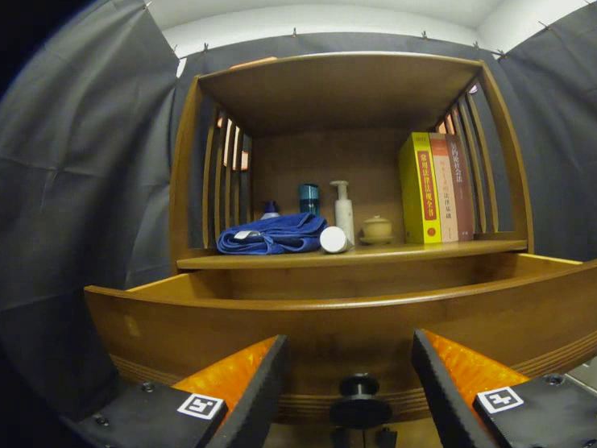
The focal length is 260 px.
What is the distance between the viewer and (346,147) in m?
0.724

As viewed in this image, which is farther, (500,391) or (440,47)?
(440,47)

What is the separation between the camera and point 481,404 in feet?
0.162

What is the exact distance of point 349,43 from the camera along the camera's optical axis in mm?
1308

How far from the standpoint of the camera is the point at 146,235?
1.047 m

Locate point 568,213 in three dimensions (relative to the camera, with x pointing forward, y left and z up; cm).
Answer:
(92.5, -153.7, 9.7)

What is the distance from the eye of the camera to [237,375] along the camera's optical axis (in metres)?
0.100

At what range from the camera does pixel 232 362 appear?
113mm

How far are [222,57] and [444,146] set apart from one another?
5.869 feet

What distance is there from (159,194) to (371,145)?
0.996 meters

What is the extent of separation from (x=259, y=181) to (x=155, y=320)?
62.0 cm

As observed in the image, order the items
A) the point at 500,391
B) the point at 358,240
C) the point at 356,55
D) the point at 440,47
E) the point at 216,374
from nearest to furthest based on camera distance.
1. the point at 500,391
2. the point at 216,374
3. the point at 356,55
4. the point at 358,240
5. the point at 440,47

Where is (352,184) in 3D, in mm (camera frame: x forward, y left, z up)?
(723, -149, 130)

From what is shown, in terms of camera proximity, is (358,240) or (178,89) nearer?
(358,240)

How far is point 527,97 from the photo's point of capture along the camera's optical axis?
1.000m

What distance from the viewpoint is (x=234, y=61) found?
146.8cm

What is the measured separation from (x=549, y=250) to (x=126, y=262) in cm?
212.5

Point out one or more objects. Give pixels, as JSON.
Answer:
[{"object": "tabletop", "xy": [354, 255]}]
